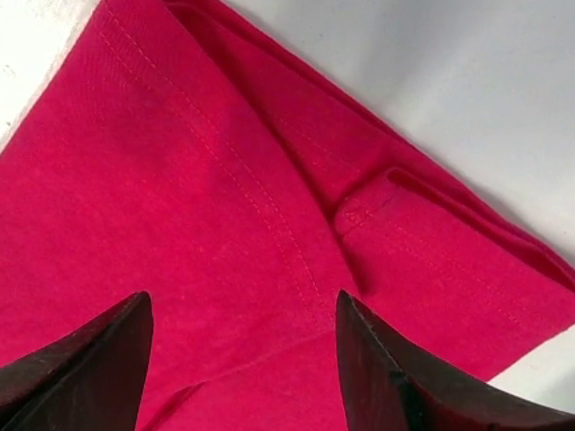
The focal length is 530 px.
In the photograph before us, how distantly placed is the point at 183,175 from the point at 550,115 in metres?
0.12

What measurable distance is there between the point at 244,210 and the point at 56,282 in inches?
3.30

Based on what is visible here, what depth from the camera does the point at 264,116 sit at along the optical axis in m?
0.17

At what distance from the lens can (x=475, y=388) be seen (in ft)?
0.27

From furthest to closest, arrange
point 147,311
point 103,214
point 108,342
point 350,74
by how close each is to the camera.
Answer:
point 103,214, point 350,74, point 147,311, point 108,342

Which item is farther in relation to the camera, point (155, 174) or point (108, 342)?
point (155, 174)

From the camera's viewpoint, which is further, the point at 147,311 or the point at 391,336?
the point at 147,311

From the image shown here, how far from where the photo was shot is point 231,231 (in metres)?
0.19

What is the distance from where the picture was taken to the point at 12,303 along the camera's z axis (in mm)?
208

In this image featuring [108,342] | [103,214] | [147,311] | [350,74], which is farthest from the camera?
[103,214]

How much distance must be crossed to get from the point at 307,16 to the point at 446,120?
55mm

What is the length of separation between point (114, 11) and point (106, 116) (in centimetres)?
3.4

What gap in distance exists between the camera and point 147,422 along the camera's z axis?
0.25 metres

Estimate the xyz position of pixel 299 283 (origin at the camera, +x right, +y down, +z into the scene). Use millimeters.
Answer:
(4, 26, 198)

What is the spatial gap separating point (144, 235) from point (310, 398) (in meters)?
0.11

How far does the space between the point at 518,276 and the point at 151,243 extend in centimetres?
13.4

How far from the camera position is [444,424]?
0.06 meters

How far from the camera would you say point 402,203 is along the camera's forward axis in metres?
0.18

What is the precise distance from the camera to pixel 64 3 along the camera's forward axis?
152 mm

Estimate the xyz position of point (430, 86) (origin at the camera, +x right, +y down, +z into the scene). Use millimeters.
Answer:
(44, -40, 166)

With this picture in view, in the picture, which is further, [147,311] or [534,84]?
[534,84]

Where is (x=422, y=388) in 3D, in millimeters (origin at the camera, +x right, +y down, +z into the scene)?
(21, 27, 81)

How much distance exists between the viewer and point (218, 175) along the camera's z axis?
17.7 centimetres
